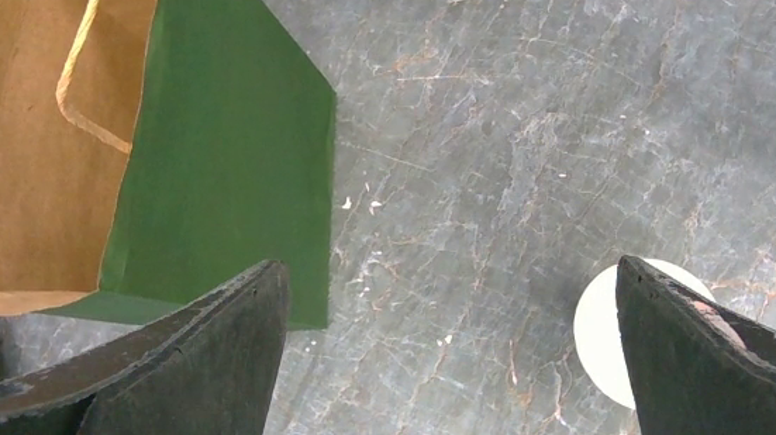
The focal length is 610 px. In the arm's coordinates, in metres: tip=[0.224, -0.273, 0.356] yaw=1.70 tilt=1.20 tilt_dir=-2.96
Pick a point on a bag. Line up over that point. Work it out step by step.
Bag: pixel (188, 168)
Spot straight below the gripper: (516, 352)
Error right in the picture ≈ -0.149 m
Error up in the picture ≈ 0.079 m
Picture right, in the arm's axes = (cos(yaw), sin(yaw)) = (cos(1.70), sin(1.70)) = (-0.129, 0.992)
Picture up, in the arm's axes = (-sin(yaw), cos(yaw)) = (-0.992, -0.129)
Move = error right × picture right + error up × picture up = -0.149 × (-0.129, 0.992) + 0.079 × (-0.992, -0.129) = (-0.059, -0.158) m
New position = tip + move = (0.224, -0.273) + (-0.059, -0.158) = (0.165, -0.431) m
Distance to move = √((-0.059)² + (-0.158)²) = 0.169 m
Lined up to begin with (within 0.02 m)? 0.169 ≥ 0.02, so no
